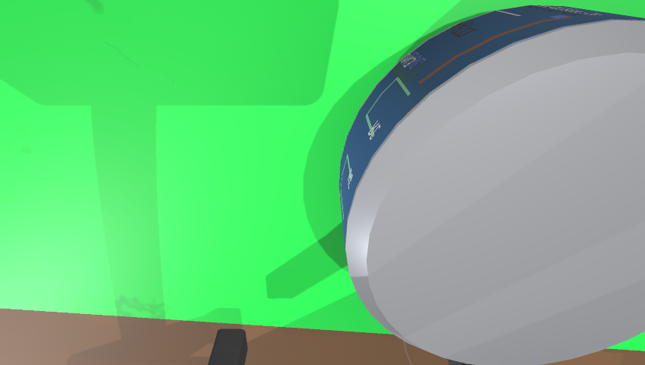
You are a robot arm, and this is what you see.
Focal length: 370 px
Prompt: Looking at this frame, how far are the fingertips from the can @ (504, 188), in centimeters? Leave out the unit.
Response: 8.1

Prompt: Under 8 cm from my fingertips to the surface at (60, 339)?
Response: no

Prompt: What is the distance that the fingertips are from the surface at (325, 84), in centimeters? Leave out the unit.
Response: 8.5

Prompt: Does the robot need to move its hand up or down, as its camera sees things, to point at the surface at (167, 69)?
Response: up

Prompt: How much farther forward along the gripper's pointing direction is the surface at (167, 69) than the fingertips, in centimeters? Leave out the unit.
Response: 1.1

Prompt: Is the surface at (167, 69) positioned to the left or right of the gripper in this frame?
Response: left

